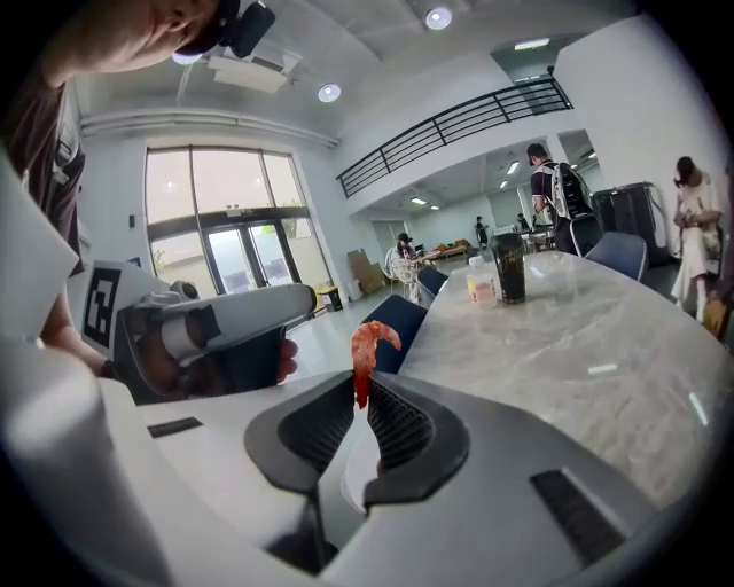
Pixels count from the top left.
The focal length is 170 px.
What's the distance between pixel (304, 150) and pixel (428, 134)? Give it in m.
Approximately 3.198 meters.

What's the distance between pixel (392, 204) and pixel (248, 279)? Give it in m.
Approximately 4.510 meters.

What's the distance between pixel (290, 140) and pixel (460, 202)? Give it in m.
Approximately 6.265 meters.

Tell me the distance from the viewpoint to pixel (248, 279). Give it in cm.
Approximately 295.7 centimeters.

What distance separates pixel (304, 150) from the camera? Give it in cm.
Approximately 381.0 centimeters.

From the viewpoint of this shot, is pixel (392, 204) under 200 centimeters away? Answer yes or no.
No.

